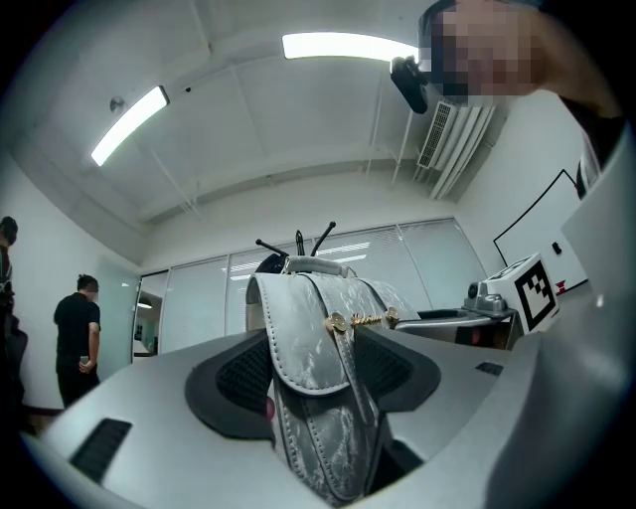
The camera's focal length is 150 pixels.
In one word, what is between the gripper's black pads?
Bag
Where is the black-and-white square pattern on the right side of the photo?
It is on the face of a white block.
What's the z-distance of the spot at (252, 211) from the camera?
2.22 meters.
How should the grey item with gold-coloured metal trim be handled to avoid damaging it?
Grip it gently by its body or top handle, and avoid scraping or pulling on the metal trim.
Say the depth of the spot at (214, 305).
1.64 meters.
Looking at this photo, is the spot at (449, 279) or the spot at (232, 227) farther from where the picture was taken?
The spot at (232, 227).
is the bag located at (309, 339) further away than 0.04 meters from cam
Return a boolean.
True
